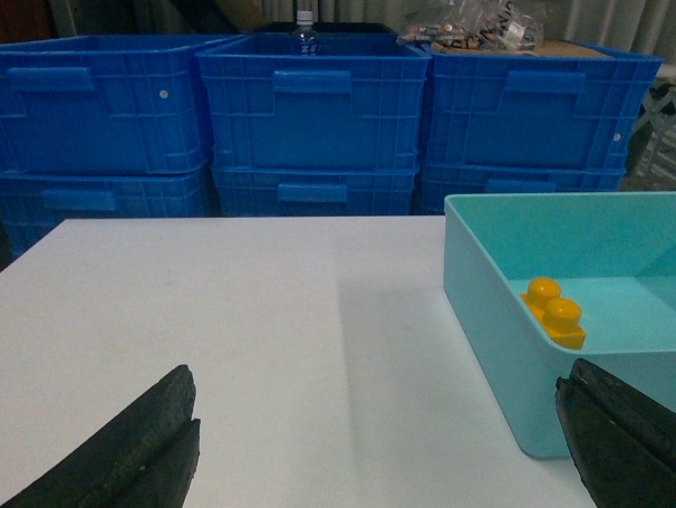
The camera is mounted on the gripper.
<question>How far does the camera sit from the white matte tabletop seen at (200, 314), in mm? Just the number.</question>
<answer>444</answer>
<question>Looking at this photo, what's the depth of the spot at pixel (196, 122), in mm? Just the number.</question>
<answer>637</answer>
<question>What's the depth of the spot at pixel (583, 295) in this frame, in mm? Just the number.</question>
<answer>463</answer>
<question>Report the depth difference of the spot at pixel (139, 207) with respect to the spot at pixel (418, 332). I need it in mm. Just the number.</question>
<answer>234</answer>
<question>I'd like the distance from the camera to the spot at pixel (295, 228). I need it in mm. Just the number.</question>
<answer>612</answer>
